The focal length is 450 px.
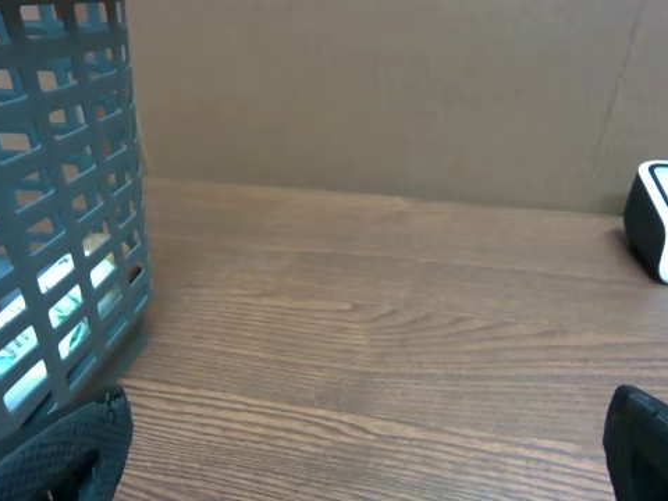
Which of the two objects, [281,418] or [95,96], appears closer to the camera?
[95,96]

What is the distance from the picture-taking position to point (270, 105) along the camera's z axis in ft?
2.053

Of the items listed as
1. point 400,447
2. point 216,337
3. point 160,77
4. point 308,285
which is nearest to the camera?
point 400,447

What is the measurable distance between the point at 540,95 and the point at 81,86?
48.4cm

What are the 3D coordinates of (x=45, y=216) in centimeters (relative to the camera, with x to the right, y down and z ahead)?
(-13.9, -1.6, 22.5)

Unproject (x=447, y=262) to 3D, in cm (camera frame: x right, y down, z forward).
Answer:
(11.9, 1.2, 46.9)

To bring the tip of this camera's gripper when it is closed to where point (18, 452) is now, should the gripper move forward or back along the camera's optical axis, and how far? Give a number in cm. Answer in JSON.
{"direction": "back", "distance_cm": 2.5}

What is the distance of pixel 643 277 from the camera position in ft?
1.423

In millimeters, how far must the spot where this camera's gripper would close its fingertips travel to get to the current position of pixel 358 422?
218

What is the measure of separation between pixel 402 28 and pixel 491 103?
140 mm

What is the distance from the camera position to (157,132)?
696 millimetres

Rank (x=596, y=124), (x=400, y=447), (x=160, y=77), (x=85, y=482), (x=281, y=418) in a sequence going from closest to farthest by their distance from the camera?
(x=85, y=482)
(x=400, y=447)
(x=281, y=418)
(x=596, y=124)
(x=160, y=77)

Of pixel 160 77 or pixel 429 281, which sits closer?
pixel 429 281

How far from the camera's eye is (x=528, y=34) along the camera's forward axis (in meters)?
0.499

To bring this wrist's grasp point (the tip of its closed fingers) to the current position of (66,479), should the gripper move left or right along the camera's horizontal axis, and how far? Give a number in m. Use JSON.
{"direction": "left", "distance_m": 0.051}

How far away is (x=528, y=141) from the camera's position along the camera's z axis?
0.554m

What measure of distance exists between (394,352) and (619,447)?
10.92 inches

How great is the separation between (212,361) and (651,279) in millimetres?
422

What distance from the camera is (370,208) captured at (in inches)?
23.08

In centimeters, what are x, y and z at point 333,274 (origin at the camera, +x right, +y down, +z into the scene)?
(0.0, 2.4, 45.2)

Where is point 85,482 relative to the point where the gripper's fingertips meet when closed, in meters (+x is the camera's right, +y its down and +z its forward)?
(-0.051, 0.009, -0.009)

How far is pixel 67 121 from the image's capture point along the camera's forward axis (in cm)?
24.1

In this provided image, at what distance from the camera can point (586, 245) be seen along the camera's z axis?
49.2cm

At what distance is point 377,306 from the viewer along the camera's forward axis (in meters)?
0.405

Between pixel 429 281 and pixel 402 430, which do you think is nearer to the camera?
pixel 402 430

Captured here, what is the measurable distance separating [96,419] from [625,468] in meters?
0.098

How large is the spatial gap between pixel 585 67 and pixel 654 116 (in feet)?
0.334
